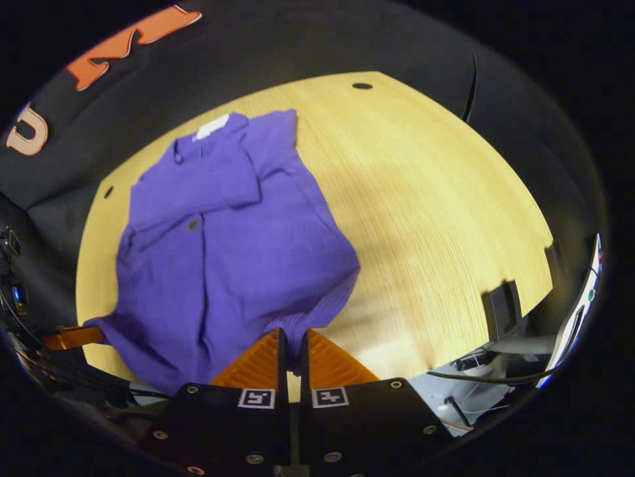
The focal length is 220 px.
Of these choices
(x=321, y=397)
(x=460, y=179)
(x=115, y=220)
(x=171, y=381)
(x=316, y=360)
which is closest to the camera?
(x=321, y=397)

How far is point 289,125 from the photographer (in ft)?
1.117

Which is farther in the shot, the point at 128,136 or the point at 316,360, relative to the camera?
the point at 128,136

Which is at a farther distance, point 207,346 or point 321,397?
point 207,346

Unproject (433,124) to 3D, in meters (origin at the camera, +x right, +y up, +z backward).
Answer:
(0.238, 0.249, -0.315)

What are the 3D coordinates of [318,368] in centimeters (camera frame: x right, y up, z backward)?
(0.3, -7.4, -8.9)

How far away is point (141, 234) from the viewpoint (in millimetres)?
273

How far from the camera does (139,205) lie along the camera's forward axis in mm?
301

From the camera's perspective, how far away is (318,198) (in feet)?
0.875

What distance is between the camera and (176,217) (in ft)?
0.890

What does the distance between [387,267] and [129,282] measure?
14.87 inches

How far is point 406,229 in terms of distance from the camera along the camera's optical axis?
0.241 meters

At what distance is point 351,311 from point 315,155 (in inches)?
10.09

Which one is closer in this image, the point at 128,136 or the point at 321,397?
the point at 321,397

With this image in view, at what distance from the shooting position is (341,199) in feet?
0.882

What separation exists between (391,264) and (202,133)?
485 millimetres

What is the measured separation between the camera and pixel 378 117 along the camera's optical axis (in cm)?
33.6

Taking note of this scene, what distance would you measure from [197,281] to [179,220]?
0.391 feet

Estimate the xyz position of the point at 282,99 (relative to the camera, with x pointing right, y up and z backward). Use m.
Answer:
(-0.070, 0.390, -0.413)

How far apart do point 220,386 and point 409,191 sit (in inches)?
11.58

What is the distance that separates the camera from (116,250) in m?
0.301

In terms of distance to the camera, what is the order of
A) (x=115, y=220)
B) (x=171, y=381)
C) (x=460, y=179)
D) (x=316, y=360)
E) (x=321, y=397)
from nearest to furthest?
1. (x=321, y=397)
2. (x=316, y=360)
3. (x=171, y=381)
4. (x=460, y=179)
5. (x=115, y=220)

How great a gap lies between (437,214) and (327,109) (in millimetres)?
317
